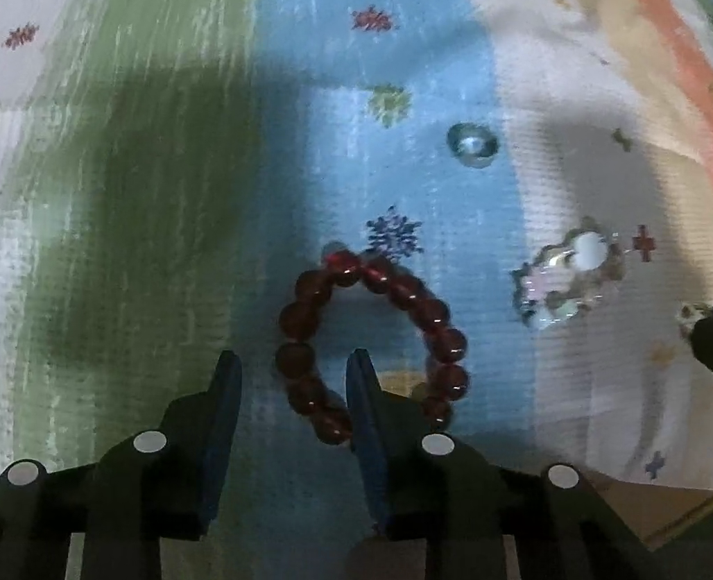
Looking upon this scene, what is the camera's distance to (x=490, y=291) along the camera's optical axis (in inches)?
6.50

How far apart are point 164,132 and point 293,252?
7.1 cm

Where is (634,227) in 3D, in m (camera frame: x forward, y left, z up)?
(0.188, -0.147, 0.029)

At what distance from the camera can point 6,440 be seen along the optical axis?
11.0 cm

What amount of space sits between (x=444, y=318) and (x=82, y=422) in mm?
135

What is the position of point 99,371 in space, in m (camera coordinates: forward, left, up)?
(0.125, 0.087, -0.030)

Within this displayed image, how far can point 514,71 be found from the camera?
188 millimetres

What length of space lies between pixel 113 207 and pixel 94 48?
8.9cm

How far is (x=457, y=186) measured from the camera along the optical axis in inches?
6.70

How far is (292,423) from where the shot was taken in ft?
0.457

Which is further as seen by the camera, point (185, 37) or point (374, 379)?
point (185, 37)

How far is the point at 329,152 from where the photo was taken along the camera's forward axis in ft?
0.529

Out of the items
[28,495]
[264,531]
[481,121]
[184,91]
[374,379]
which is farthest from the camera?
[481,121]

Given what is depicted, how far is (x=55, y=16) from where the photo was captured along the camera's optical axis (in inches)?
5.73

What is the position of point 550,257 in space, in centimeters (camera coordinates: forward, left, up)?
(17.3, -8.5, 1.3)

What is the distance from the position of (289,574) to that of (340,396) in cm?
7.0

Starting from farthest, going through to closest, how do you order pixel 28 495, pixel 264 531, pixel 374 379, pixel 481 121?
pixel 481 121
pixel 264 531
pixel 374 379
pixel 28 495

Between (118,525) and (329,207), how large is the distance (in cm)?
12.8

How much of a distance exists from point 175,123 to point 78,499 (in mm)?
140

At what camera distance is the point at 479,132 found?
0.584ft

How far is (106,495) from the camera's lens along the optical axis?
59 millimetres

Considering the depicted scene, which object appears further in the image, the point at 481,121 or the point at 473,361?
the point at 481,121
